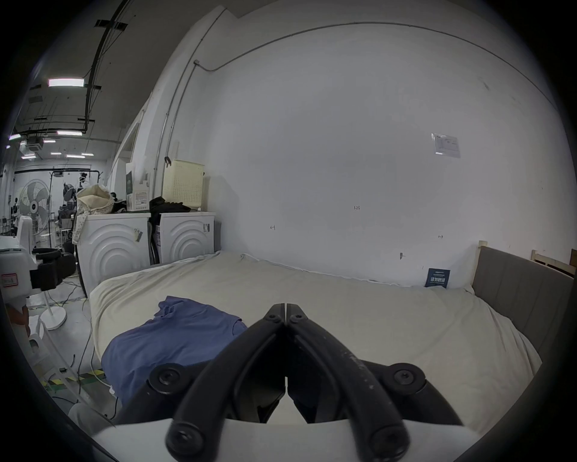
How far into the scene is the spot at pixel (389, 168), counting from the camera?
approximately 95.8 centimeters
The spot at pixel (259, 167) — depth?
approximately 141.3 centimeters
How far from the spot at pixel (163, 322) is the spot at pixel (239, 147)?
approximately 157.4 centimeters
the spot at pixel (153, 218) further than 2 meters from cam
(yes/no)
no
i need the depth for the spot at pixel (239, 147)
approximately 150.7 centimeters
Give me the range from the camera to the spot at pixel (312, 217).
approximately 122.8 centimeters
